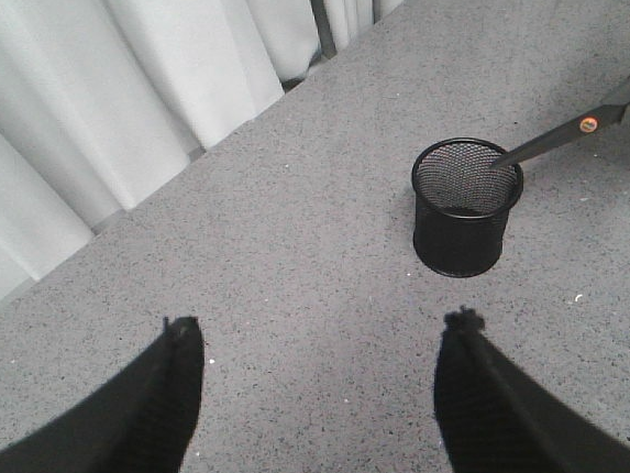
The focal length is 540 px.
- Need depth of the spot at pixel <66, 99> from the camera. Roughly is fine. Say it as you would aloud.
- four hundred sixty-five millimetres
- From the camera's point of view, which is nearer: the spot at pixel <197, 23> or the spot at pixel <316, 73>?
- the spot at pixel <197, 23>
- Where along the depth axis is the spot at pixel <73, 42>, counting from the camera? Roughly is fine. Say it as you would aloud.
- four hundred forty-seven millimetres
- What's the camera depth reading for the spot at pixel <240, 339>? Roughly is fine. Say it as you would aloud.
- four hundred ninety-two millimetres
